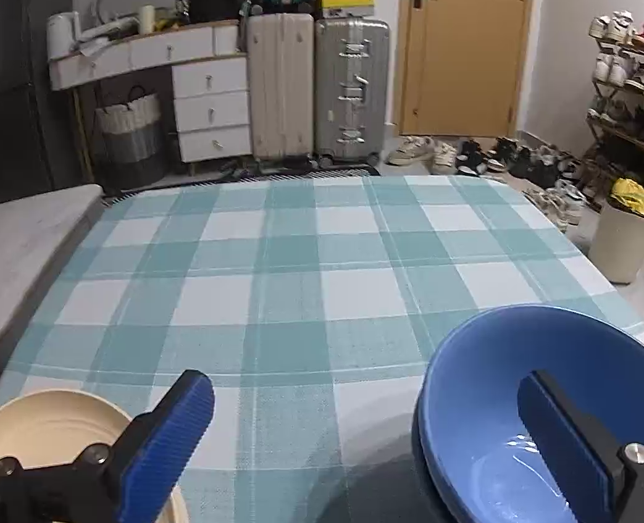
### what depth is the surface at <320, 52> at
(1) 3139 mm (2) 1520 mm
2

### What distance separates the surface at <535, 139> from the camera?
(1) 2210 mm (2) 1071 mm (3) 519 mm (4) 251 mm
1

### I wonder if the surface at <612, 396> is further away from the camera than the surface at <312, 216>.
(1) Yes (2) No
2

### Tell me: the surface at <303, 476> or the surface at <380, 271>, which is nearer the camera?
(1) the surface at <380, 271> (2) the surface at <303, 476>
2

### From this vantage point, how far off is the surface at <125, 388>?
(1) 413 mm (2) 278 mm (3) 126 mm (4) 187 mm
2

